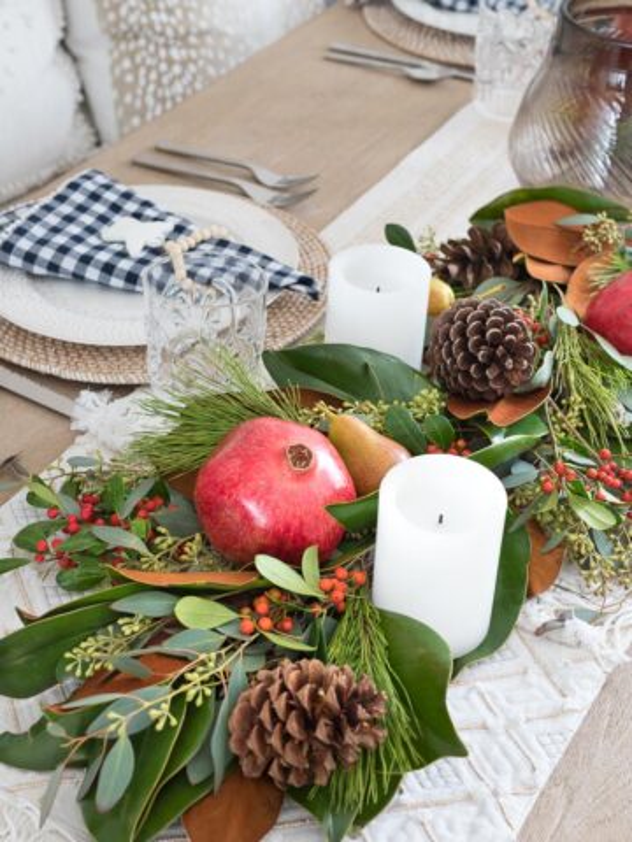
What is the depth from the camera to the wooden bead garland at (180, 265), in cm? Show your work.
Edge pixels: (216, 226), (182, 287)
True span across the line of sight ~ 6.4 cm
Span in pixels = sqrt((216 - 182)**2 + (287 - 226)**2) = 70 px
Focal length ~ 1170 px
Depth = focal length * true span / span in pixels = 1170 * 6.4 / 70 = 107.0 cm
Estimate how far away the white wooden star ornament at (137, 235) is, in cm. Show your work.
Edge pixels: (100, 232), (167, 238)
True span across the line of sight ~ 6.3 cm
Span in pixels = sqrt((167 - 100)**2 + (238 - 232)**2) = 67 px
Depth = focal length * true span / span in pixels = 1170 * 6.3 / 67 = 110.0 cm
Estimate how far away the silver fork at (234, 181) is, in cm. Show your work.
Edge pixels: (130, 162), (307, 198)
True span across the line of sight ~ 19.8 cm
Span in pixels = sqrt((307 - 130)**2 + (198 - 162)**2) = 181 px
Depth = focal length * true span / span in pixels = 1170 * 19.8 / 181 = 128.0 cm
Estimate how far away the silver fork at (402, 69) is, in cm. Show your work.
Edge pixels: (324, 60), (472, 77)
True span across the line of sight ~ 19.5 cm
Span in pixels = sqrt((472 - 324)**2 + (77 - 60)**2) = 149 px
Depth = focal length * true span / span in pixels = 1170 * 19.5 / 149 = 153.1 cm
